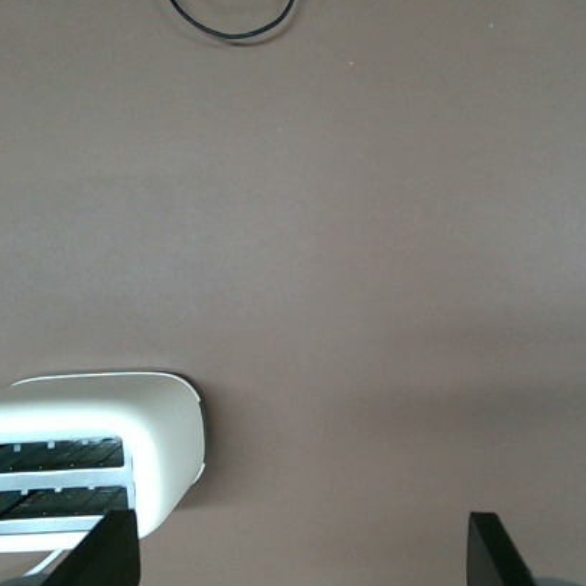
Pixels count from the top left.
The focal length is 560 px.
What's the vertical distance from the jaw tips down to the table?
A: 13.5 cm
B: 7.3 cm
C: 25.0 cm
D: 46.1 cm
D

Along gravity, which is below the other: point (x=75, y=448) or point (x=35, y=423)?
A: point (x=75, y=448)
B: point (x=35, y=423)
A

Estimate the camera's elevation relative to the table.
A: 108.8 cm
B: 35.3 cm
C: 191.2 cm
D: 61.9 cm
D

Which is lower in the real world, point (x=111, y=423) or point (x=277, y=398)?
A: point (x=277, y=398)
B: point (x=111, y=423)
A

